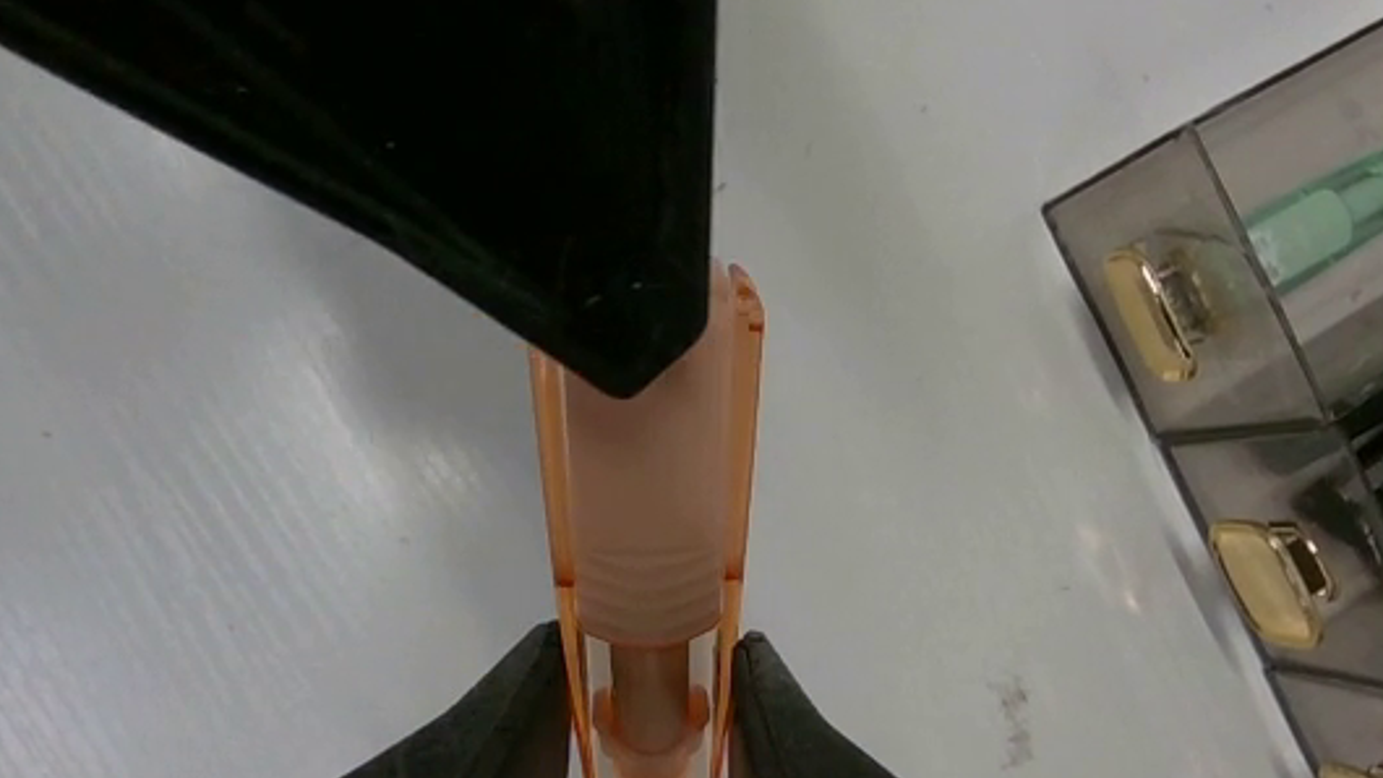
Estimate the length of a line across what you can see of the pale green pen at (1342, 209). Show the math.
True size ≈ 2.3 cm
Edge pixels: (1324, 179), (1363, 244)
Apparent size = √((1363 − 1324)² + (244 − 179)²) = 76 px
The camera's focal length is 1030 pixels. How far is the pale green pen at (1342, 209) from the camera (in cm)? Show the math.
Depth = focal length × true size / apparent size = 1030 × 2.3 / 76 = 31.2 cm
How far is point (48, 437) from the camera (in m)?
0.249
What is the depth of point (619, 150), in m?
0.081
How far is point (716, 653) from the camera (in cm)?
13.8
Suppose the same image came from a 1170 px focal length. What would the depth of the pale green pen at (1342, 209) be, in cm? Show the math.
Depth = focal length × true size / apparent size = 1170 × 2.3 / 76 = 35.4 cm
